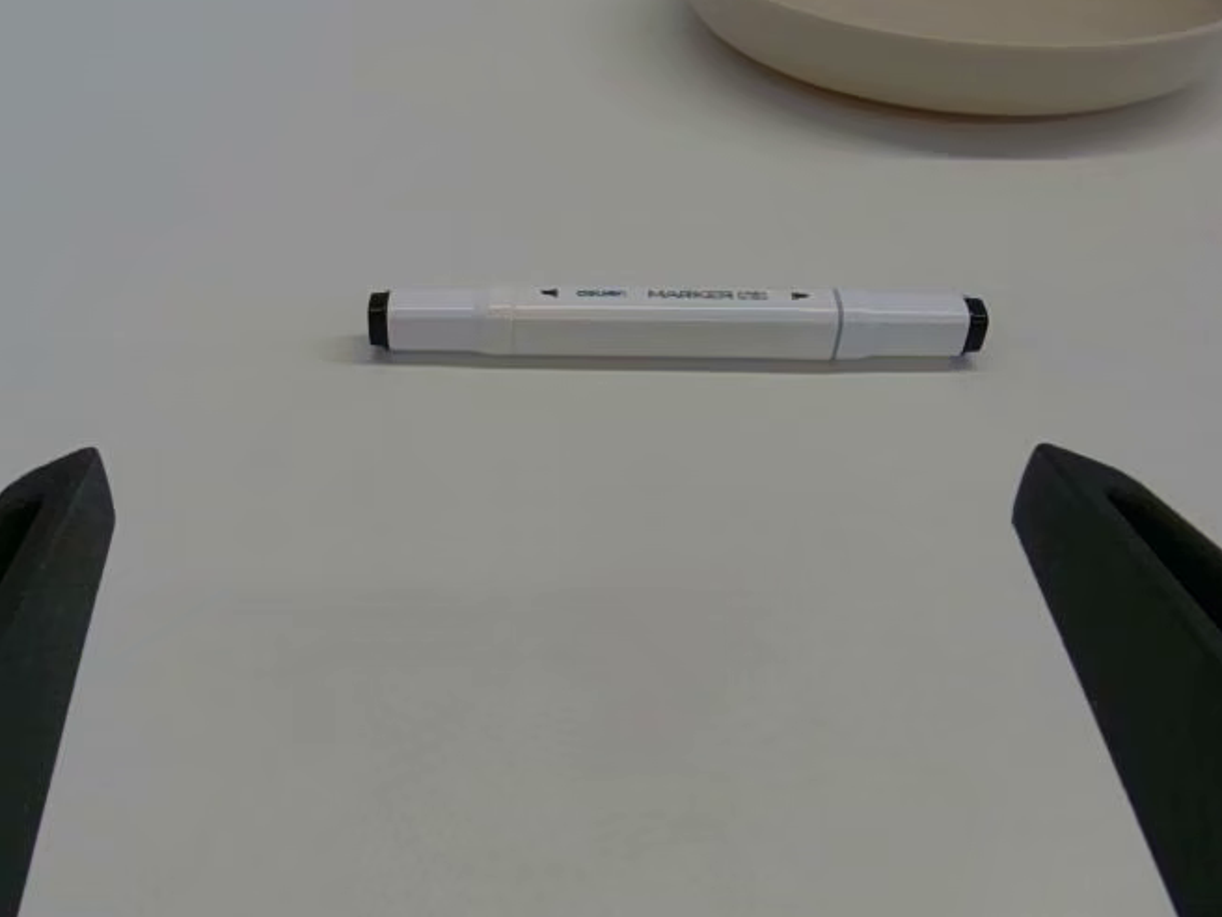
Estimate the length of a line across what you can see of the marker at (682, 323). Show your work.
Physical size ≈ 15.2 cm
Opposite edges: (369, 319), (988, 327)
Size in the image = √((988 − 369)² + (327 − 319)²) = 619 px
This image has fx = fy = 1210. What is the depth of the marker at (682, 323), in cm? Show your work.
Distance from the camera = focal length × physical size ÷ size in the image = 1210 × 15.2 ÷ 619 = 29.7 cm
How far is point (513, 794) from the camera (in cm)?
21.2
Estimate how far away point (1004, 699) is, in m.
0.225
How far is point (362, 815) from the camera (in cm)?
20.9
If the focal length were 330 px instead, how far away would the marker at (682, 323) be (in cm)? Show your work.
Distance from the camera = focal length × physical size ÷ size in the image = 330 × 15.2 ÷ 619 = 8.1 cm
